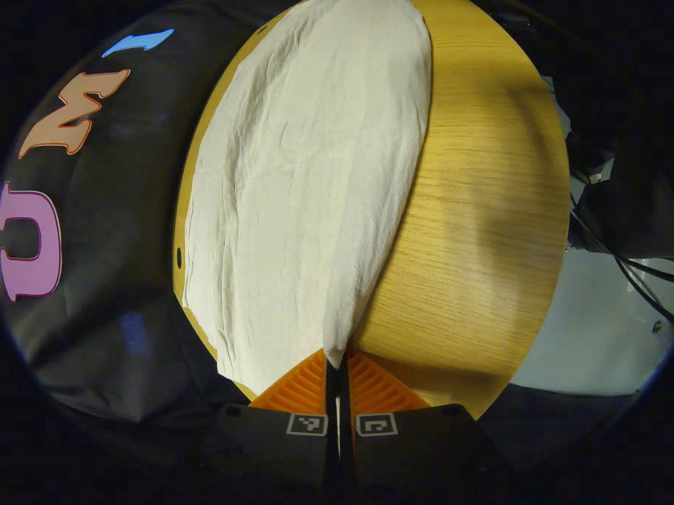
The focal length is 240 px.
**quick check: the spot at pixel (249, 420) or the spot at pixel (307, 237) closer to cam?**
spot at pixel (249, 420)

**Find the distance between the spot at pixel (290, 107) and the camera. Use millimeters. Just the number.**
177

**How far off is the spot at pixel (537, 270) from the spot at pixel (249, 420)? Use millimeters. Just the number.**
129

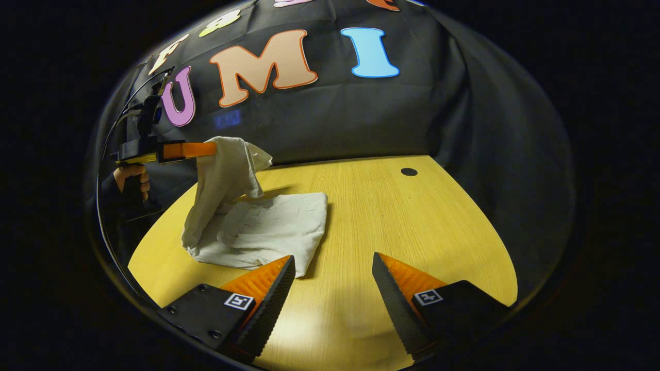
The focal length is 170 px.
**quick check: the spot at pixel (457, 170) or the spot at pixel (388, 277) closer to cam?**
spot at pixel (388, 277)

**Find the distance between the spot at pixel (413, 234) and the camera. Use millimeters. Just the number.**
300

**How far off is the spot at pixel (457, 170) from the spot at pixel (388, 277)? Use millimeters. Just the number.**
724

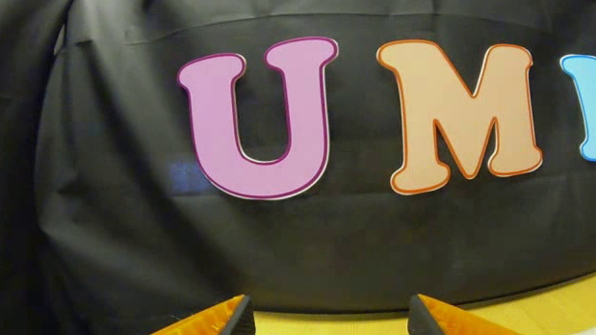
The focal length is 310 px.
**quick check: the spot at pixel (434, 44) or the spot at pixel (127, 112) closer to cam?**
spot at pixel (434, 44)

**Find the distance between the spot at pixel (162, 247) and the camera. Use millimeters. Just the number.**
607

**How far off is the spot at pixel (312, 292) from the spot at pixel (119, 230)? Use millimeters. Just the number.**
449

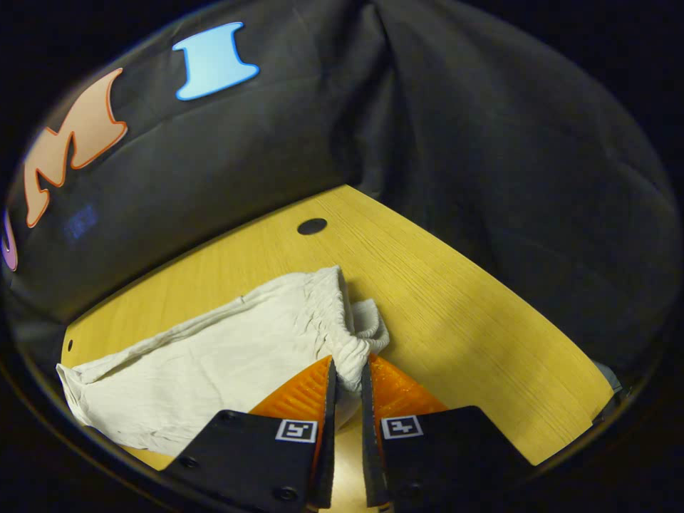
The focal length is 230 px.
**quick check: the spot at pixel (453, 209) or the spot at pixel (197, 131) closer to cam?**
spot at pixel (197, 131)

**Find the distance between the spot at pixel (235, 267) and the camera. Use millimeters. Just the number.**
346

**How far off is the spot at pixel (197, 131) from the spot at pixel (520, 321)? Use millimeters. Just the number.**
590

